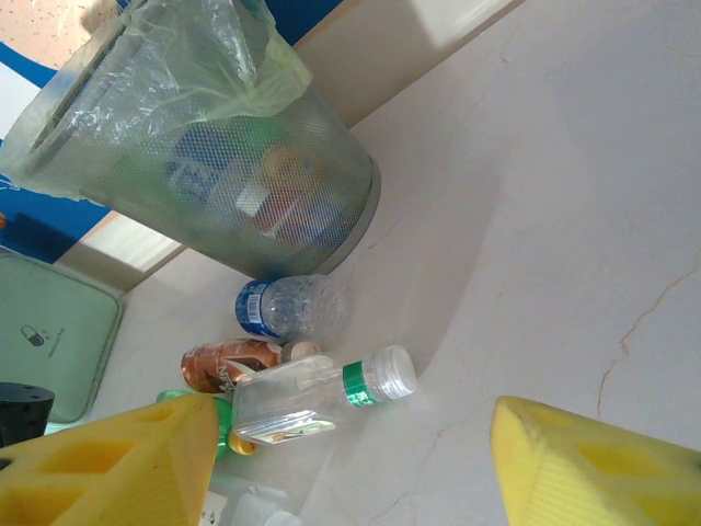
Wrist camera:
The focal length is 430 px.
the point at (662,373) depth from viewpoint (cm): 25.1
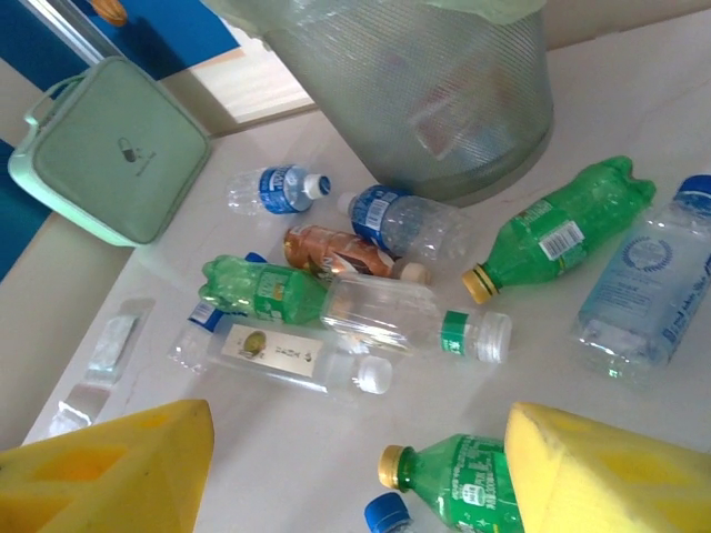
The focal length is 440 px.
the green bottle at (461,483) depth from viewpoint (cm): 27.3
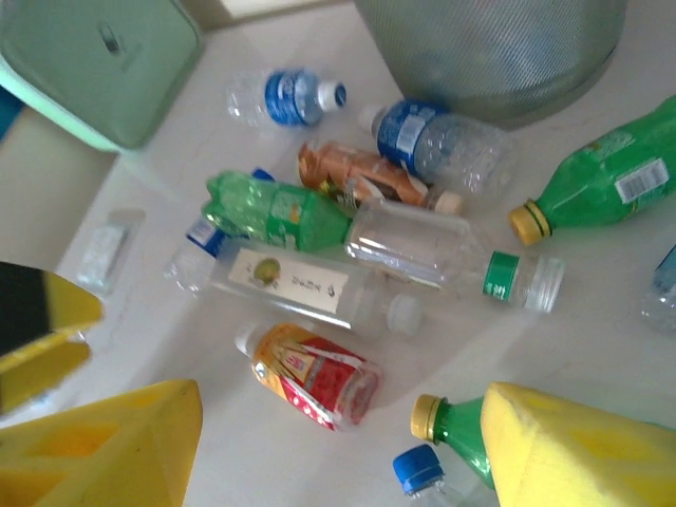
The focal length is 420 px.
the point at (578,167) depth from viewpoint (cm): 29.2
